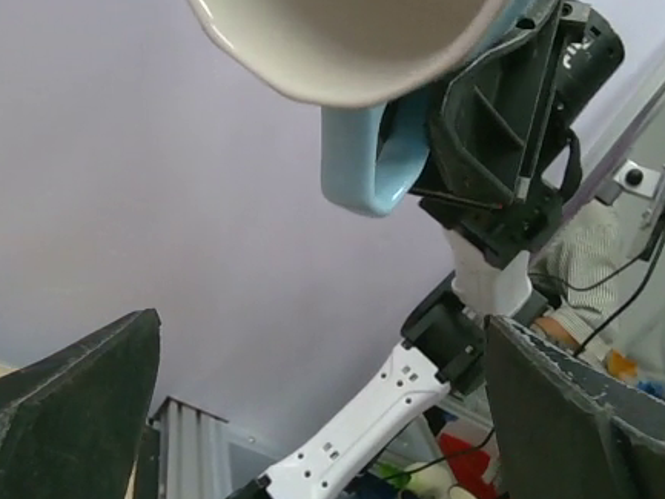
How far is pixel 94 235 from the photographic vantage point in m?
0.723

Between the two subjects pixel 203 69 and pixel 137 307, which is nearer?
pixel 203 69

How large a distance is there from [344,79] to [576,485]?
0.313 ft

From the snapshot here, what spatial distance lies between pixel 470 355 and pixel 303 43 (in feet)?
1.549

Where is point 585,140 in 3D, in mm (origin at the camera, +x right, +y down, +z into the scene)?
(344, -148, 793)

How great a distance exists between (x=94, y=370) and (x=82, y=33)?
2.027 feet

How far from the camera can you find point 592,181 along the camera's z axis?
0.796 meters

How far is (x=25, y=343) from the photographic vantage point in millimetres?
762

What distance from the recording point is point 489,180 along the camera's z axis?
0.206 metres

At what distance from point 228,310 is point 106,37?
1.197 ft

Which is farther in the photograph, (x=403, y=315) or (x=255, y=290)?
(x=403, y=315)

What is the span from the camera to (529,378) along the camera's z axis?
0.106 m

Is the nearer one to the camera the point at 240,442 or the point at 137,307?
the point at 137,307

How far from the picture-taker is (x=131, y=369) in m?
0.126

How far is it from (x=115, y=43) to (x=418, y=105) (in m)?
0.546

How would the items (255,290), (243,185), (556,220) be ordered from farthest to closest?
(255,290) → (243,185) → (556,220)

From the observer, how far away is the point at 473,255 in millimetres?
448

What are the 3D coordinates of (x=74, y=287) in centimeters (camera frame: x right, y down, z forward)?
(-31.6, 4.7, 74.5)

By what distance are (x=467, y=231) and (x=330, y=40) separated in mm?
271

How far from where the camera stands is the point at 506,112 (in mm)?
230

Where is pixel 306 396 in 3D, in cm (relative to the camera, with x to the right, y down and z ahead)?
(-3.8, 21.6, 89.2)

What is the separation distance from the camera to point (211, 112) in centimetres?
68.9

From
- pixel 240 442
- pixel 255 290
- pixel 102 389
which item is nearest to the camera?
pixel 102 389
